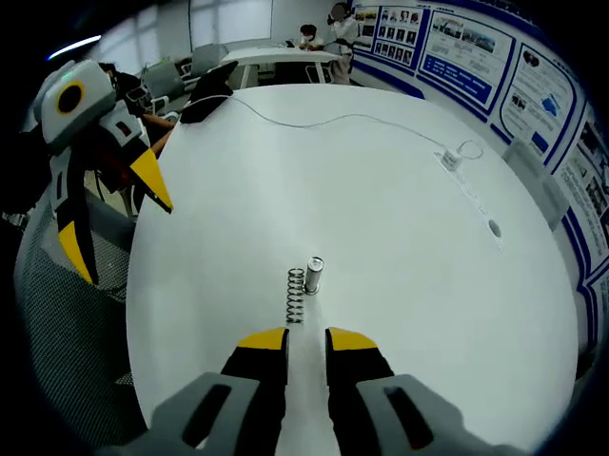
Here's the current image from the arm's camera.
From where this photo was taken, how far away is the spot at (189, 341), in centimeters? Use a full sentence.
The image puts the spot at (189, 341) at a depth of 14.9 centimeters.
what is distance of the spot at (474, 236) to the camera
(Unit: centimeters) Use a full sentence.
The range from the camera to the spot at (474, 236) is 24.5 centimeters.
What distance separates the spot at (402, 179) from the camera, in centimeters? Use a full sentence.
Relative to the camera, the spot at (402, 179) sits at a depth of 29.4 centimeters.
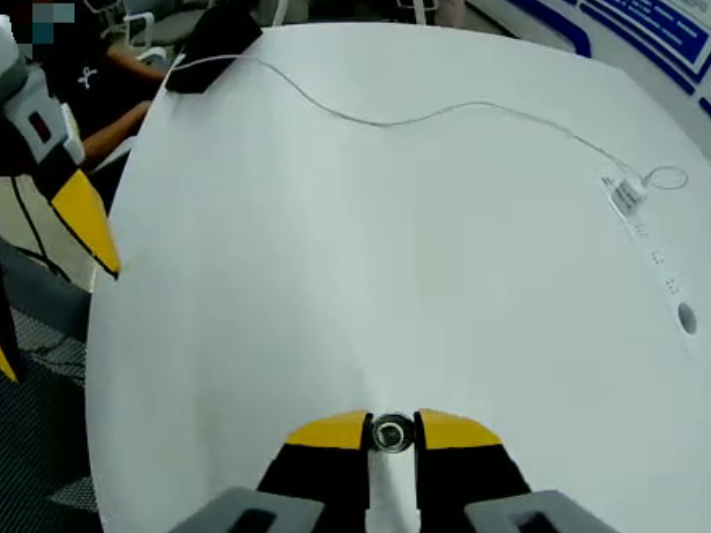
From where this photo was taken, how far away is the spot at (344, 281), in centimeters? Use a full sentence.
The image puts the spot at (344, 281) at a depth of 26.0 centimeters.
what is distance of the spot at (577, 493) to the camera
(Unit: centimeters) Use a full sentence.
The range from the camera to the spot at (577, 493) is 17.4 centimeters.
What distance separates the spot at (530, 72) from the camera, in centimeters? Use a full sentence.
Relative to the camera, the spot at (530, 72) sits at a depth of 50.4 centimeters.
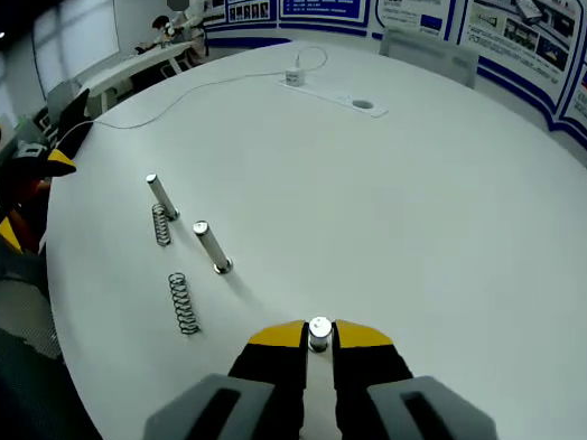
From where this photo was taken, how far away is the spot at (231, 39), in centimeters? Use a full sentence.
The image puts the spot at (231, 39) at a depth of 279.0 centimeters.
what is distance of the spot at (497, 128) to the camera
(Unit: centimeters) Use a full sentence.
The range from the camera to the spot at (497, 128) is 38.0 centimeters.
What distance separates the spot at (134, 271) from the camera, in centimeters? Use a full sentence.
Relative to the camera, the spot at (134, 271) sits at a depth of 19.5 centimeters.
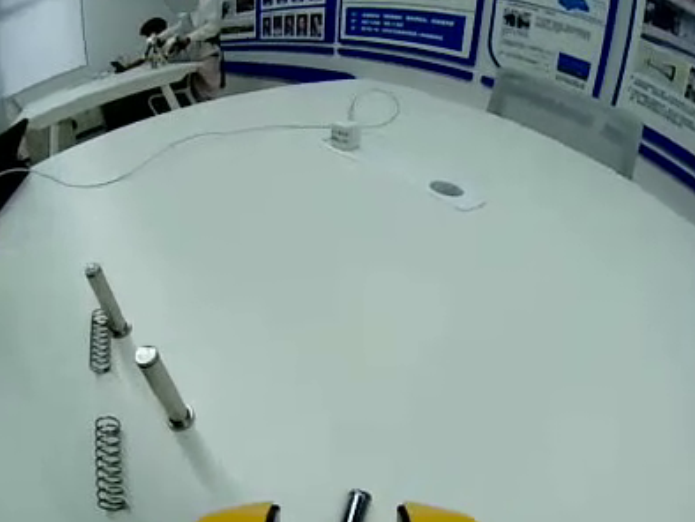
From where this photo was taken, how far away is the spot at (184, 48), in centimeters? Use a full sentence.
The image puts the spot at (184, 48) at a depth of 198.6 centimeters.
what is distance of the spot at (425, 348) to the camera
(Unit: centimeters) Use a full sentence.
The range from the camera to the spot at (425, 348) is 23.2 centimeters.
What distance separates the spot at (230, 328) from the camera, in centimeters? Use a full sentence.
Relative to the camera, the spot at (230, 328) sits at a depth of 23.5 centimeters.
